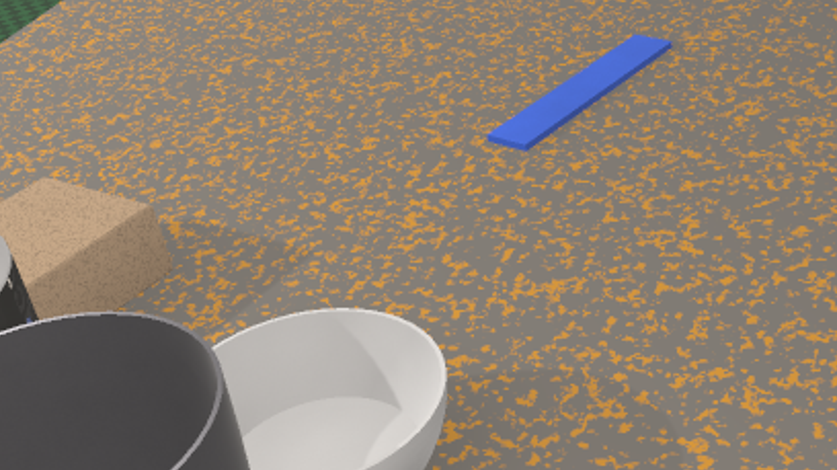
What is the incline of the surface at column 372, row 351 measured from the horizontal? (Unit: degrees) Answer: 70 degrees
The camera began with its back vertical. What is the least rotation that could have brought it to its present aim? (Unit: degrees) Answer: 31 degrees
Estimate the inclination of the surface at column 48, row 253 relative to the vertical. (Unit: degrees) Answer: 90 degrees
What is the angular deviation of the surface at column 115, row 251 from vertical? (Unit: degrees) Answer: 0 degrees
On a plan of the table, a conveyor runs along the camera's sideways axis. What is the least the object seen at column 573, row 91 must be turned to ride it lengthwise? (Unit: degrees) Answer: 48 degrees
